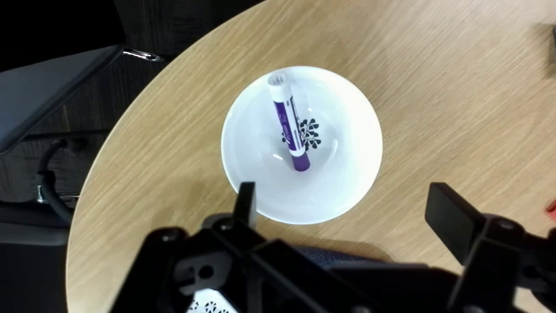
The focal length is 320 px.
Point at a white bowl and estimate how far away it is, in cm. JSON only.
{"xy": [360, 138], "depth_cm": 30.4}
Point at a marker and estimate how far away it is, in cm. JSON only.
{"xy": [290, 125], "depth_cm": 29.2}
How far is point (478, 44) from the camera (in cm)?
31.7
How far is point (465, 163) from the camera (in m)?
0.351
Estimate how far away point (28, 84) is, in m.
0.613
